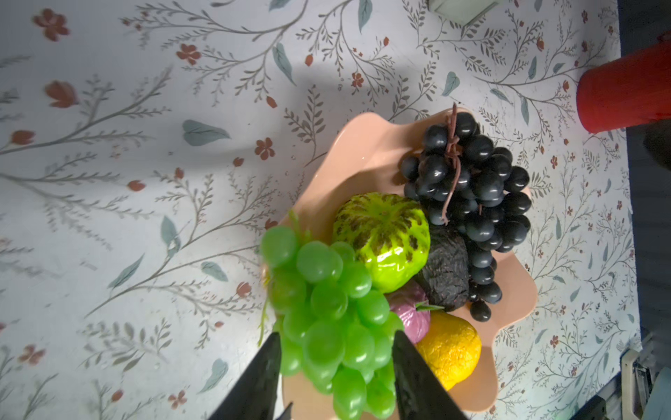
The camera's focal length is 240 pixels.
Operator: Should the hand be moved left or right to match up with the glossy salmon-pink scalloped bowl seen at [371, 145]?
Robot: right
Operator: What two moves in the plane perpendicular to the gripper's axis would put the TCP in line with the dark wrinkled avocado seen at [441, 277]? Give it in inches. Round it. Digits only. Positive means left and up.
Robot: -3, -2
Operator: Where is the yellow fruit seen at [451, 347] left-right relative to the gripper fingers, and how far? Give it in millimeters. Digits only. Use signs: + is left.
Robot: -92
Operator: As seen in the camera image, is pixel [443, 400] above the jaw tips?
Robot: no
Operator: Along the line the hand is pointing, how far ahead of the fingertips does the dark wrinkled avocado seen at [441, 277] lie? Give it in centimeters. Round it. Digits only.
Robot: 9
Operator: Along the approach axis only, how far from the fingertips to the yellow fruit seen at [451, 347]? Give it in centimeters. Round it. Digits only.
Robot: 6
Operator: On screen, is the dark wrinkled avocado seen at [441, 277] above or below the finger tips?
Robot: above
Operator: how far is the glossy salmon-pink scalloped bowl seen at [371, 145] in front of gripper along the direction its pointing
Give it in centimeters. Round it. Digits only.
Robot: 12
